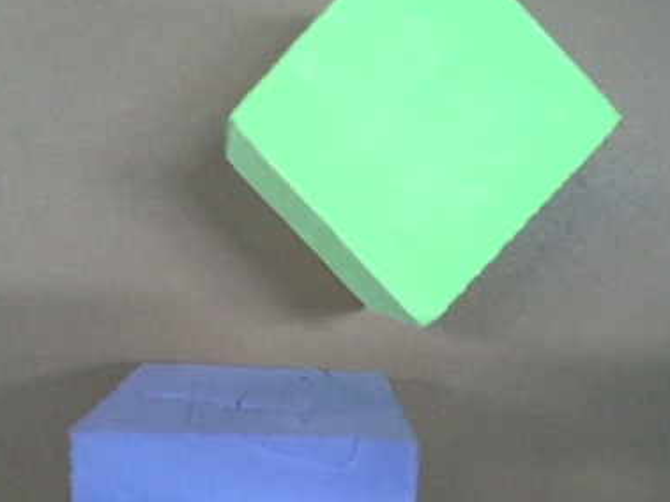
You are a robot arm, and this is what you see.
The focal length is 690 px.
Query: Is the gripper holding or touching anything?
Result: No gripper fingers are in view, and nothing can be seen being held.
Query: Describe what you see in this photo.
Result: Two blocks rest on a plain grey-brown surface. A bright green one is near the top, turned so its corners point to the sides and down, and a bluish-purple one is at the bottom left. Both are partly cut off by the edge of the photo.
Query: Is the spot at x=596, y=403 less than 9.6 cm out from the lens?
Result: no
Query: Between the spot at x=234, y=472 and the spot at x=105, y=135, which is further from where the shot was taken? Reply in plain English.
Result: The spot at x=105, y=135 is further.
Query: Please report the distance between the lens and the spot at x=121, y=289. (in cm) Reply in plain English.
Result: The depth is 19.0 cm.
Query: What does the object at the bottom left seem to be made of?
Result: Probably foam
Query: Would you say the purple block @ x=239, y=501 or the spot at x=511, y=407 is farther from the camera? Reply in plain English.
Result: The spot at x=511, y=407.
